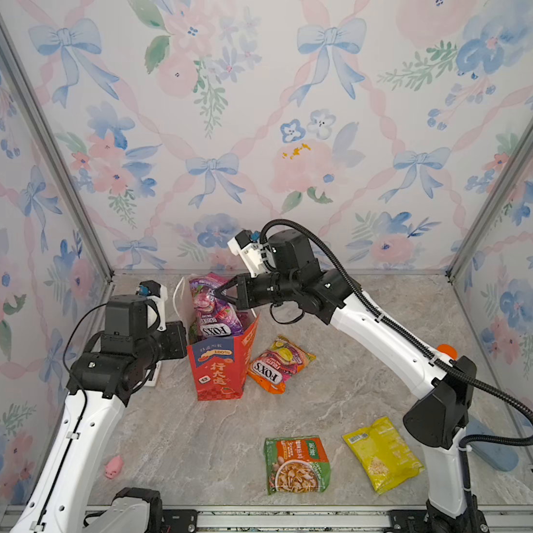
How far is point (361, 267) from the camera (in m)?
1.26
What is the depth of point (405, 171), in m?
0.99
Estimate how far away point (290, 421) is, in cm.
90.5
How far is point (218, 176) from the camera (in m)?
1.01
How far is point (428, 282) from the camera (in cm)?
120.9
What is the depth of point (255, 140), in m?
0.94
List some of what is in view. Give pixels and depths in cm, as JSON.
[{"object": "green orange noodle packet", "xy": [295, 464], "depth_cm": 83.3}, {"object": "pink toy pig", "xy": [112, 468], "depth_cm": 81.2}]
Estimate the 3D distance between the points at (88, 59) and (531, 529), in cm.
139.2
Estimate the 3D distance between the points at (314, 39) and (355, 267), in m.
0.69
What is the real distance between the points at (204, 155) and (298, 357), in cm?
59.2
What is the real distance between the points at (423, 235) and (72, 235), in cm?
107.9
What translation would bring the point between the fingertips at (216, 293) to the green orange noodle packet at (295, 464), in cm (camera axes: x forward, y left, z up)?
8.6, -17.1, -39.1
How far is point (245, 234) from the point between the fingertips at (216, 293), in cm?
13.9
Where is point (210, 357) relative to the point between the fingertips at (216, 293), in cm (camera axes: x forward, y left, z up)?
5.1, 1.8, -14.0
